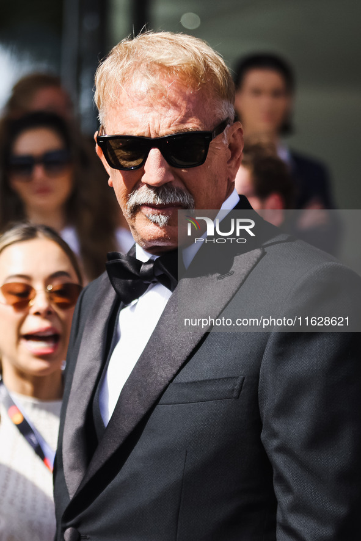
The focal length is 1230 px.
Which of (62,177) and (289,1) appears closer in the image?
(62,177)

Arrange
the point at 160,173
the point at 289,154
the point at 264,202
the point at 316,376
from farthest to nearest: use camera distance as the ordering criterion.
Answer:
the point at 289,154
the point at 264,202
the point at 160,173
the point at 316,376

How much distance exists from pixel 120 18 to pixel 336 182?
7.75 ft

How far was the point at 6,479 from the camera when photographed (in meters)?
4.20

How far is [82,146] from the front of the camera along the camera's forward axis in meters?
7.24

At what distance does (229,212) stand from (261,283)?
0.37 meters

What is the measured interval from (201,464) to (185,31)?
6.97 metres

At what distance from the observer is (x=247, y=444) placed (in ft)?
9.08

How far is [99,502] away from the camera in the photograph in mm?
3062

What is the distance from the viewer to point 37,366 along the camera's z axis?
15.1 ft

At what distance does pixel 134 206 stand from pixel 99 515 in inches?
31.8

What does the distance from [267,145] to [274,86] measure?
1.27 metres

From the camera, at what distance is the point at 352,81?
9.47m

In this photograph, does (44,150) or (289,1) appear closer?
(44,150)

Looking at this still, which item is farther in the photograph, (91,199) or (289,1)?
(289,1)

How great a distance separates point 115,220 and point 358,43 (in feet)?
9.45

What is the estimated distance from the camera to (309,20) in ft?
30.1

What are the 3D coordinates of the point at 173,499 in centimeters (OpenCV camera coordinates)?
(-2, 53, 283)

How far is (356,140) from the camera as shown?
380 inches

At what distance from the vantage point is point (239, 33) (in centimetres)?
943

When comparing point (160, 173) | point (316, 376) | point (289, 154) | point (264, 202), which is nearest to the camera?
point (316, 376)

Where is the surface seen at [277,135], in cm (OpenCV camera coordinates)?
(65, -91, 827)

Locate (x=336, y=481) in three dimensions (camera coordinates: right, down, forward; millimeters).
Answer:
(331, 447, 2596)
